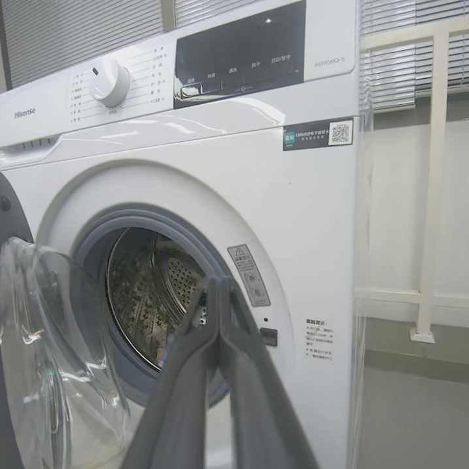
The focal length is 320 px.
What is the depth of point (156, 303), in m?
0.87
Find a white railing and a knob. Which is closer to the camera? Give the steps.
White railing: at (437, 195), depth ≈ 101.6 cm
Knob: at (110, 83), depth ≈ 41.4 cm
Comparison: 41.4 < 101.6
Closer: knob
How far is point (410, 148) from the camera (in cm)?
108.0
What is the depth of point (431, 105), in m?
0.96
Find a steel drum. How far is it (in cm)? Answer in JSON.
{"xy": [150, 293], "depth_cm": 87.7}
